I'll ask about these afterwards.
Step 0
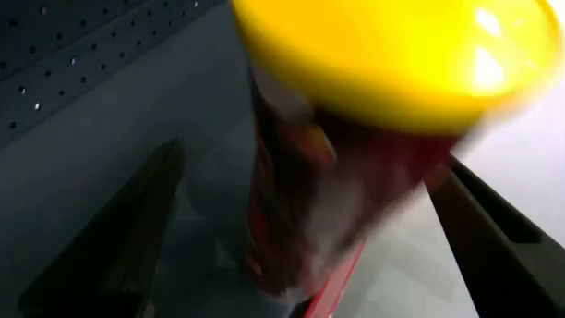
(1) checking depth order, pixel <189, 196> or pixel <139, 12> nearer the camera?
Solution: Pixel <189, 196>.
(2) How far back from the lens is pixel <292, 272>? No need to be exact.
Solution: 154 millimeters.
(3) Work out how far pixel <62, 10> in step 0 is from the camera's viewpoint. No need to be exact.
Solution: 268 millimeters.
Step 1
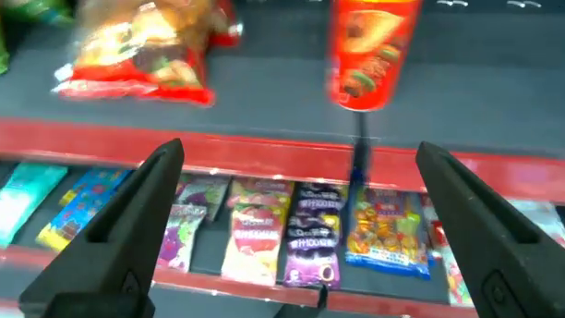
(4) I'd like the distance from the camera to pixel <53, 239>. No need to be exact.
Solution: 672 millimeters.
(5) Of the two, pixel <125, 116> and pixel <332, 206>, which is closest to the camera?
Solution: Pixel <125, 116>.
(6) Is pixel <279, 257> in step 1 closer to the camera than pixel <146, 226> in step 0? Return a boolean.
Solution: False
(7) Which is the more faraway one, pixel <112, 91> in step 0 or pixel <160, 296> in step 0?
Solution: Pixel <112, 91> in step 0.
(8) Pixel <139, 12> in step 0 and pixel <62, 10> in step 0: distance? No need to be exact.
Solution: 83 millimeters.
